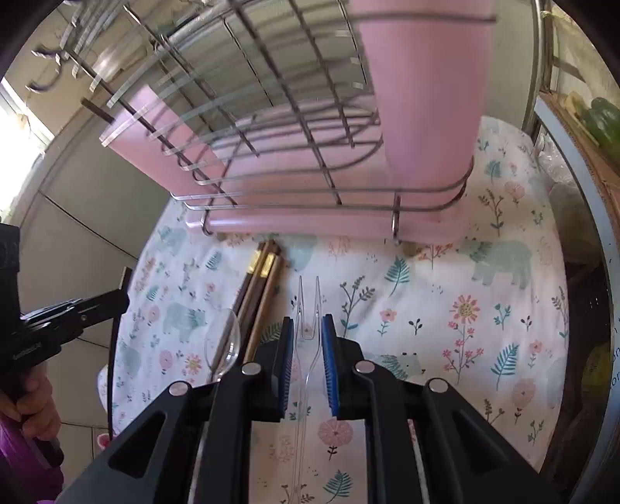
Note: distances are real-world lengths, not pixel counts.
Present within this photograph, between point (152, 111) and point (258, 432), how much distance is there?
0.26 metres

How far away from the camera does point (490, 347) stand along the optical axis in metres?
0.12

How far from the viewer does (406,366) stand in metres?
0.13

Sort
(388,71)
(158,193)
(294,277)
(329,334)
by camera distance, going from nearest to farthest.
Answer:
(388,71)
(329,334)
(294,277)
(158,193)

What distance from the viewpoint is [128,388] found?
0.20 metres

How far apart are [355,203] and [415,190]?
4.6cm

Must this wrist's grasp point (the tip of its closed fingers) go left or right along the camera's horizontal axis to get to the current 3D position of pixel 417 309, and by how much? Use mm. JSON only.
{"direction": "right", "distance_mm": 72}

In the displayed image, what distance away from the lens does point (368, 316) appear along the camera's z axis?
0.517ft

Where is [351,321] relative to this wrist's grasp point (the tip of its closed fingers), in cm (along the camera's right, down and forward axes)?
(2.9, 0.3, 3.1)

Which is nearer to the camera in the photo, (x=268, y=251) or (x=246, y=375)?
(x=246, y=375)

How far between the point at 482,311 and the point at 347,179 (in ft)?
0.43

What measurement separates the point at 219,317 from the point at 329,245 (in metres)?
0.11

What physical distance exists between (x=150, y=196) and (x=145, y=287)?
718 millimetres

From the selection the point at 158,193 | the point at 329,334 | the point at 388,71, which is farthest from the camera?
the point at 158,193

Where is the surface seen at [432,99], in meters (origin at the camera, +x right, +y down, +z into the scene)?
(0.046, -0.061, 0.064)

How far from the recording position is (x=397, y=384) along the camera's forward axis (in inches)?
2.59

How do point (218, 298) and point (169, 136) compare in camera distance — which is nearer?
point (169, 136)

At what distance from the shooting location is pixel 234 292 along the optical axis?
20.3 centimetres

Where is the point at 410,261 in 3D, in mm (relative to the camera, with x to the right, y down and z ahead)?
(74, -2, 164)

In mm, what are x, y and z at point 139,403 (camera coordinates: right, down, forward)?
(-187, 155, 183)

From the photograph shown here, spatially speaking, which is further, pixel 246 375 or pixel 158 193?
pixel 158 193

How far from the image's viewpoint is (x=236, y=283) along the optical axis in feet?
0.68

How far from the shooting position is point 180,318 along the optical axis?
0.21m

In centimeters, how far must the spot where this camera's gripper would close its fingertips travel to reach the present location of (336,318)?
4.0

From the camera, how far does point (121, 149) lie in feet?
0.43

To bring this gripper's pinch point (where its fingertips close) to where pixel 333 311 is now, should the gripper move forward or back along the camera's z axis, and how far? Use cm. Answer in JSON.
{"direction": "forward", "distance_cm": 3.8}

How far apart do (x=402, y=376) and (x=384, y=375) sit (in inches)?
3.03
